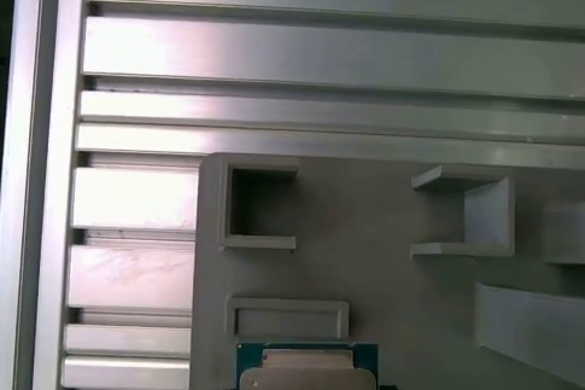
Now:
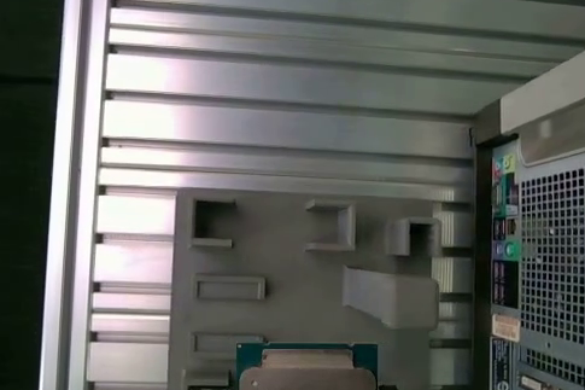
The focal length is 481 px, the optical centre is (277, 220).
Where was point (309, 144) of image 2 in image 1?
[414, 83]
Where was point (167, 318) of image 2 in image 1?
[185, 366]
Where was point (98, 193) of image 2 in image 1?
[76, 164]
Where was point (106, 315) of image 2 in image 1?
[89, 361]
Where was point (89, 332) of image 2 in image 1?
[62, 388]
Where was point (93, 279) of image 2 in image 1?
[68, 302]
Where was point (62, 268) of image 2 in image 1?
[18, 285]
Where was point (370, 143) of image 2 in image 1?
[514, 81]
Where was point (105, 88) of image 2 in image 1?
out of view
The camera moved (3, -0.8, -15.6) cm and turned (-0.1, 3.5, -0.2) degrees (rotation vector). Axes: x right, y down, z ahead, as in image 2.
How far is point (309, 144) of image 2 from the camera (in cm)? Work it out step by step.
Same point in image 1: (414, 83)
Lens distortion: small
Corrected for the turn = (414, 83) rotated by (0.1, -3.5, 0.2) degrees = (383, 85)
Parallax in x = 383 - 309 = 74 px
Pixels from centre = 383 - 277 = 106 px
Depth = (focal length · move right - pixels from centre · move ahead) / parallax = (481 · 3 - 106 · (-15.6)) / 74 = (1443 - (-1653.6)) / 74 = 3096.6 / 74 = 41.8 cm
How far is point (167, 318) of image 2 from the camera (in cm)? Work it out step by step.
Same point in image 1: (185, 366)
Lens distortion: small
Corrected for the turn = (185, 366) rotated by (0.1, -3.5, 0.2) degrees = (154, 367)
Parallax in y = 367 - 318 = 49 px
Pixels from centre = 367 - 220 = 147 px
Depth = (focal length · move down - pixels from centre · move ahead) / parallax = (481 · (-0.8) - 147 · (-15.6)) / 49 = (-384.8 - (-2293.2)) / 49 = 1908.4 / 49 = 38.9 cm
